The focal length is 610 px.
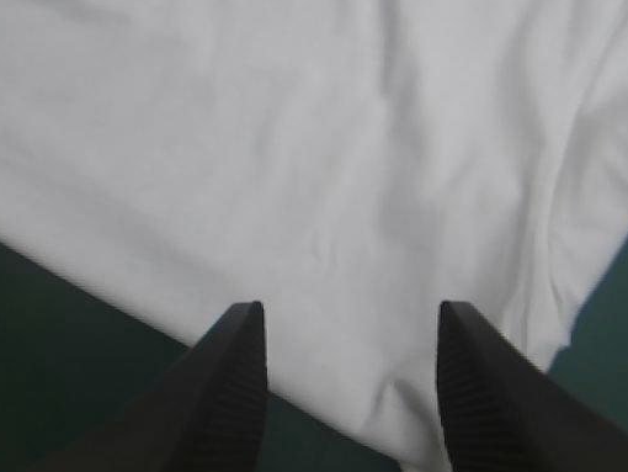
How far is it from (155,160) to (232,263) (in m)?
0.066

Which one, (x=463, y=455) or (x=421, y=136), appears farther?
(x=421, y=136)

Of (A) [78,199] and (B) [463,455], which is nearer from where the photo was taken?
(B) [463,455]

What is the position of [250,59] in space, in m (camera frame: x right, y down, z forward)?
(-0.033, -0.091, 0.309)

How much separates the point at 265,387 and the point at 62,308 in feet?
0.700

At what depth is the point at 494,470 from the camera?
0.085 m

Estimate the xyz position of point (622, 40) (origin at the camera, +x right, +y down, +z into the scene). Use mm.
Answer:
(143, -91, 273)

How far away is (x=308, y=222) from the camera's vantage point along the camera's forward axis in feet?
0.955

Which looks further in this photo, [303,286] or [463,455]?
[303,286]

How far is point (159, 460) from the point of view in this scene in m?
0.071

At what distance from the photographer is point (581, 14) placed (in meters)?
0.278

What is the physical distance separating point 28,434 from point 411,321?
18.4 centimetres

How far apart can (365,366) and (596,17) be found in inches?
7.66

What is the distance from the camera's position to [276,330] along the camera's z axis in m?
0.285

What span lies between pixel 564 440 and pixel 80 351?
10.55 inches

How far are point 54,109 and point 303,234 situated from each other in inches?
5.87

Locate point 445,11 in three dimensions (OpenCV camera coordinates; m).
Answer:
(0.065, -0.111, 0.293)

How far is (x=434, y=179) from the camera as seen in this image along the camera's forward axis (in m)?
0.281

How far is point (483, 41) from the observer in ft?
0.941

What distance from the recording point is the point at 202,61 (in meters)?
0.313

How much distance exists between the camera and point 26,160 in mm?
317
